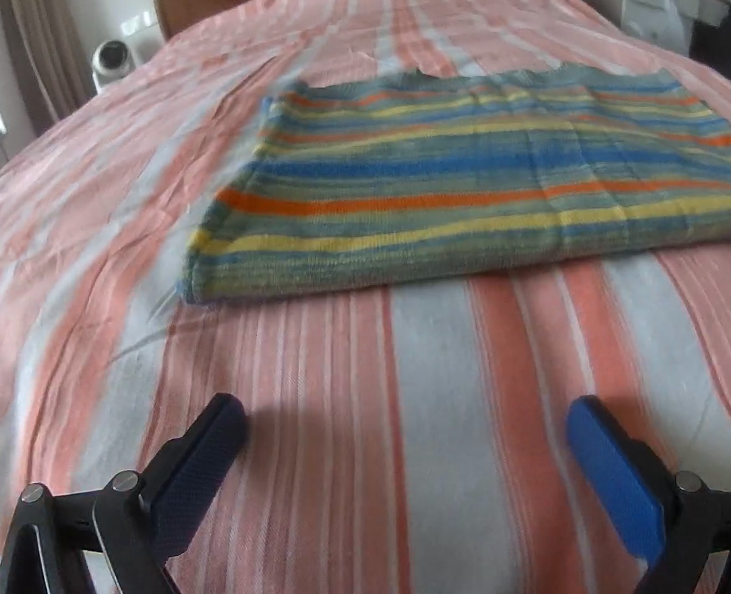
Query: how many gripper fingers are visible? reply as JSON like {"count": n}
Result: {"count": 2}
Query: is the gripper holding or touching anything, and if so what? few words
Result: nothing, jaws are open and empty
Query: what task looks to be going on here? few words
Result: folding or handling a striped knit cloth on a bed
Query: Of the surface at 263,162 and the bedspread at 439,501, which one is farther from the camera? Return JSON.
Result: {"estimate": "surface at 263,162"}
